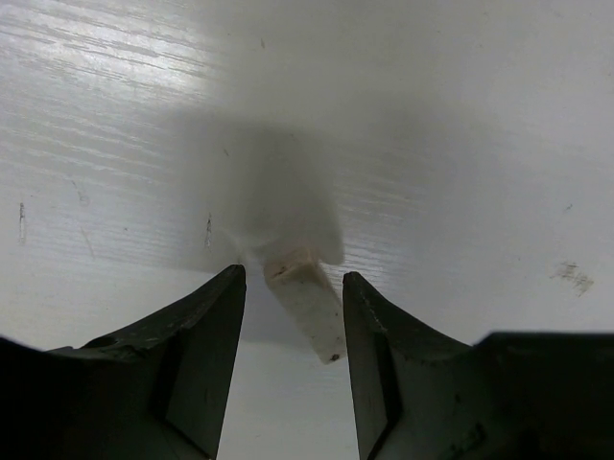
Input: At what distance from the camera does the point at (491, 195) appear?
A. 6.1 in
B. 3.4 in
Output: A
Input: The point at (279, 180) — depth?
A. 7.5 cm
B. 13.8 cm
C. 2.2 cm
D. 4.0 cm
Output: B
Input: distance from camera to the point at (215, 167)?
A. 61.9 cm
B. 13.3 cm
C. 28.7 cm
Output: B
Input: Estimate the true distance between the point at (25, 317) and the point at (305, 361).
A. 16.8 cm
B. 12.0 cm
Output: B
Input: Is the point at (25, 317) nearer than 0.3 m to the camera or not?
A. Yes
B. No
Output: A
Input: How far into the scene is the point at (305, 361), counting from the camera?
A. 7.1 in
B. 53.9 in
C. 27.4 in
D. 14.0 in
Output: A
